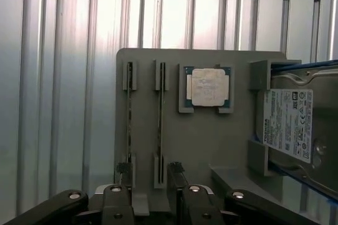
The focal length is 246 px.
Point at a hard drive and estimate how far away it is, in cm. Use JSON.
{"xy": [291, 124], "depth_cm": 22.5}
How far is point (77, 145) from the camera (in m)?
0.295
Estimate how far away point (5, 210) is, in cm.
29.2
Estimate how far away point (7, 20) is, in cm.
29.4
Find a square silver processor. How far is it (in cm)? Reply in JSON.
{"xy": [207, 87], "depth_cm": 28.0}
